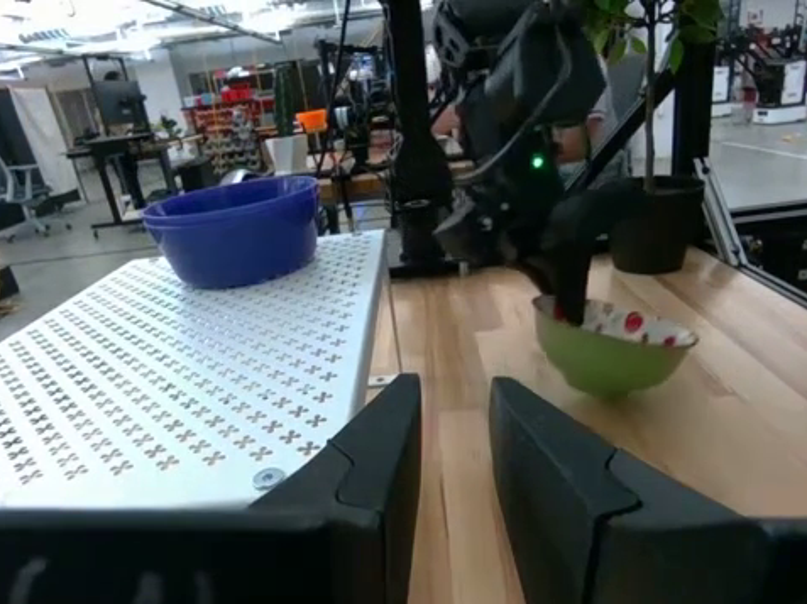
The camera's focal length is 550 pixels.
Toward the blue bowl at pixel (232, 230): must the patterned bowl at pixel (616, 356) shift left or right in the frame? left
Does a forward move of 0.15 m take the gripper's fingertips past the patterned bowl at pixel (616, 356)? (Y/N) N
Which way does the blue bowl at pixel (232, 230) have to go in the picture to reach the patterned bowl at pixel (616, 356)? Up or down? down
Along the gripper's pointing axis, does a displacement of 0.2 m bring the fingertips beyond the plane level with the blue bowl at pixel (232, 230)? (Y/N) N
